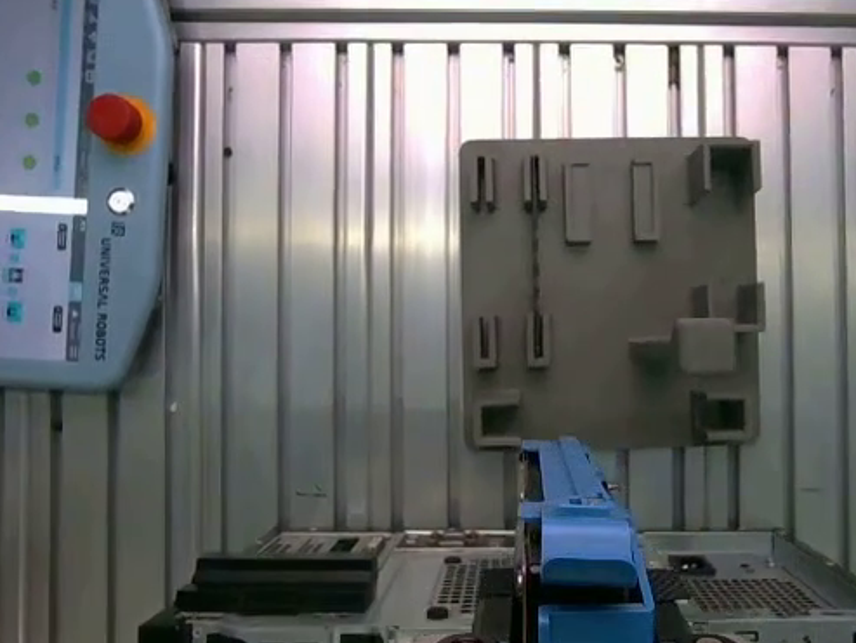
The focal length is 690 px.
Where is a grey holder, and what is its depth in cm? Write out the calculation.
Location: (613, 320)
Edges: (610, 139), (614, 447)
Span in pixels = √((614 - 610)² + (447 - 139)²) = 308 px
Actual span ≈ 21.6 cm
Depth = focal length × actual span / span in pixels = 690 × 21.6 / 308 = 48.4 cm
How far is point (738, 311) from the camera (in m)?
0.478
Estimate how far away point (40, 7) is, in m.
0.452
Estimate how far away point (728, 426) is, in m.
0.457
